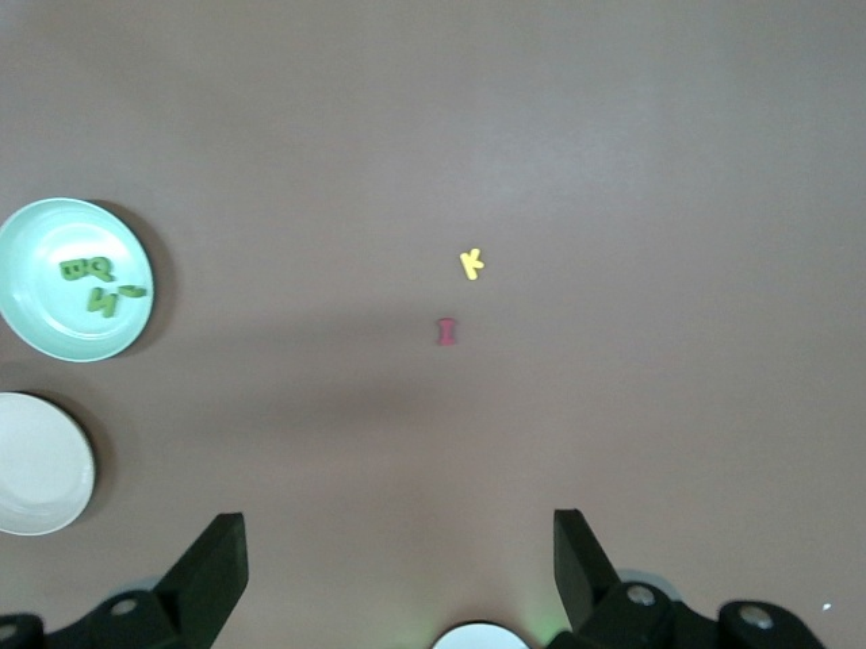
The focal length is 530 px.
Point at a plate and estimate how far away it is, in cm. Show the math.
Location: (76, 277)
Edges: (76, 199), (76, 361)
Span in pixels = 361 − 199 = 162 px
Physical span ≈ 18.7 cm
Distance = focal length × physical span ÷ span in pixels = 530 × 18.7 ÷ 162 = 61.2 cm
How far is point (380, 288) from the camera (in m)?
0.604
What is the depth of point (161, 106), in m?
0.572
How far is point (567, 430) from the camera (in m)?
0.633
